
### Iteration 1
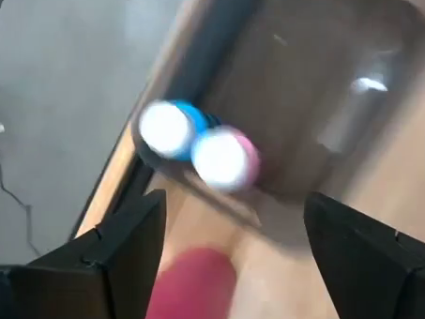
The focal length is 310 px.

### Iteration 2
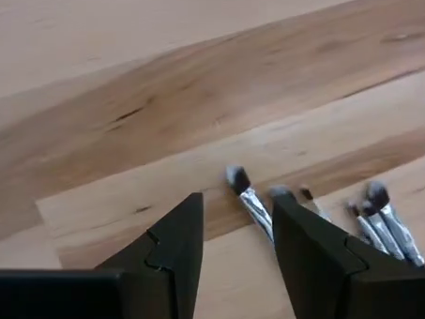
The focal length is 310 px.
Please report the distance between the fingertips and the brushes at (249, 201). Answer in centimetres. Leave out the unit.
3.7
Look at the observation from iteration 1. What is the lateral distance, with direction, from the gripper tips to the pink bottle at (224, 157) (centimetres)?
left 0.2
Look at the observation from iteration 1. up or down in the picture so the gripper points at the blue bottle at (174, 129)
up
